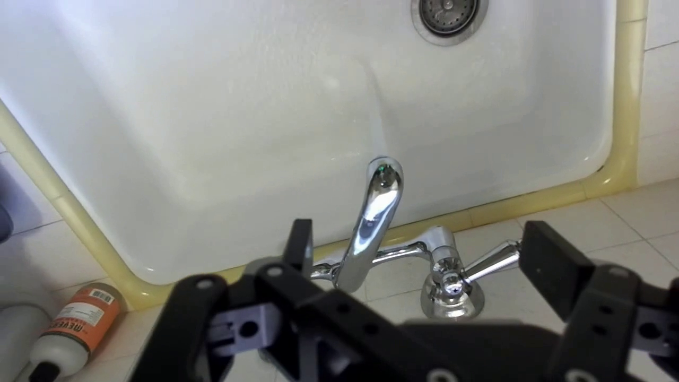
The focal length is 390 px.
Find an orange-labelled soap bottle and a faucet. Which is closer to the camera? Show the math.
Orange-labelled soap bottle: pixel (82, 319), depth ≈ 55.2 cm
Faucet: pixel (442, 245), depth ≈ 38.8 cm
Depths: 38.8 < 55.2
Closer: faucet
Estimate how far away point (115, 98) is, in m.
0.64
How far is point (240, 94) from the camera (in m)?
0.64
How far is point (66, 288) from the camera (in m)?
0.62
